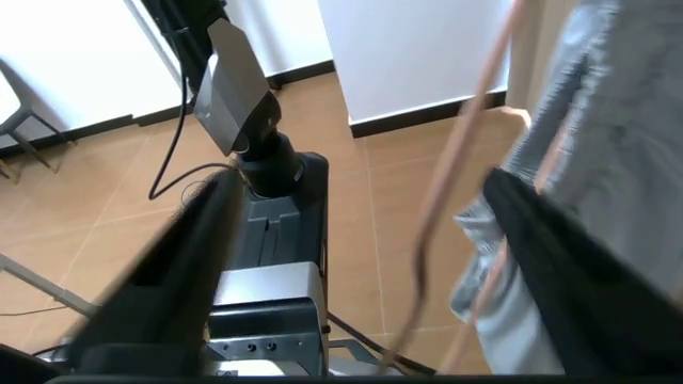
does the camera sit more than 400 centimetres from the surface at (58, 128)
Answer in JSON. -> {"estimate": false}
